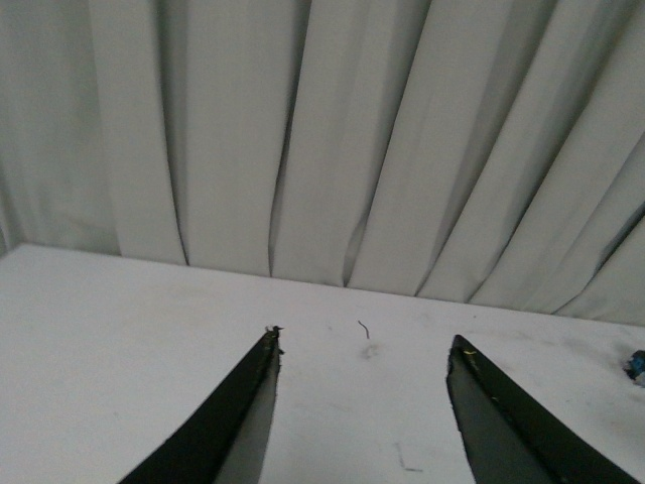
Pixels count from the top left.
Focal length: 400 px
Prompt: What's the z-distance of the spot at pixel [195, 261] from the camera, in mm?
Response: Looking through the camera, the spot at pixel [195, 261] is about 597 mm away.

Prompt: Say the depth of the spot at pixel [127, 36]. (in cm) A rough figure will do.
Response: The spot at pixel [127, 36] is at a depth of 40 cm.

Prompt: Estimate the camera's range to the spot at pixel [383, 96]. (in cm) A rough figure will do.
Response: The spot at pixel [383, 96] lies at roughly 43 cm from the camera.

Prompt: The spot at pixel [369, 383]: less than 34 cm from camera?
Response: No

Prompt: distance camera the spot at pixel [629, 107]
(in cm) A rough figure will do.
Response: The z-distance from the camera to the spot at pixel [629, 107] is 42 cm.

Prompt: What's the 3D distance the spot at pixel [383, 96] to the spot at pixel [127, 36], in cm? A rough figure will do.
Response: The spot at pixel [127, 36] lies at a distance from the spot at pixel [383, 96] of about 27 cm.

